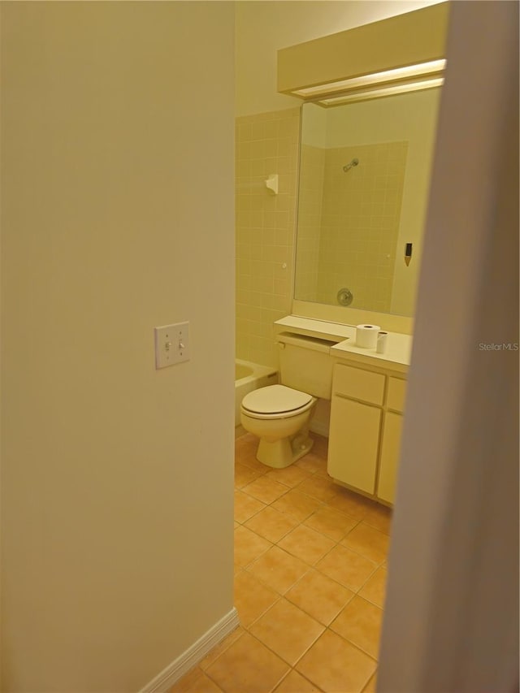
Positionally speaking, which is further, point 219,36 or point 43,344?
point 219,36

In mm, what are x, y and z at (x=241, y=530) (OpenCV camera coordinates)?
(-88, 882, 2076)

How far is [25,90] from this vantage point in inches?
29.9

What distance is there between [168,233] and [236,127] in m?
2.24

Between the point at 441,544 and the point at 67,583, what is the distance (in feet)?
3.18

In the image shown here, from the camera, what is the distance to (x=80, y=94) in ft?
2.74

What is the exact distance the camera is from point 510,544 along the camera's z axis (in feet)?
1.16

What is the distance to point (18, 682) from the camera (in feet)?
3.19

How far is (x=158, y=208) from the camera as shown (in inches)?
40.1

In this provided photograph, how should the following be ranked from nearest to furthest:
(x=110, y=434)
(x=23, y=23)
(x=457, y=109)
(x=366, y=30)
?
1. (x=457, y=109)
2. (x=23, y=23)
3. (x=110, y=434)
4. (x=366, y=30)

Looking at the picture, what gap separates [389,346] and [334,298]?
2.25 ft

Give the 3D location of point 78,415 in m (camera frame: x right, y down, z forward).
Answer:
(-0.41, 0.15, 0.96)

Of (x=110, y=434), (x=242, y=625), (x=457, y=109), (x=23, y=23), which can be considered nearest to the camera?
(x=457, y=109)

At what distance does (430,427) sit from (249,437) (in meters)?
2.69

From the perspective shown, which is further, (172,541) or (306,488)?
(306,488)

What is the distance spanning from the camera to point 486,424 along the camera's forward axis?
0.35 meters

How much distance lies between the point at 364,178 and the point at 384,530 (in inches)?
76.2

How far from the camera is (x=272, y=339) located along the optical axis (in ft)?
10.1

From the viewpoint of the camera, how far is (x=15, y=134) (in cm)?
76

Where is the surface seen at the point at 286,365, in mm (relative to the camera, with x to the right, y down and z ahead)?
(165, 117, 2707)

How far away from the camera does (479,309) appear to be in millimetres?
330

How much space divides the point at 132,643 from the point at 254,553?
2.59ft

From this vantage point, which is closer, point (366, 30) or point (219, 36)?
point (219, 36)
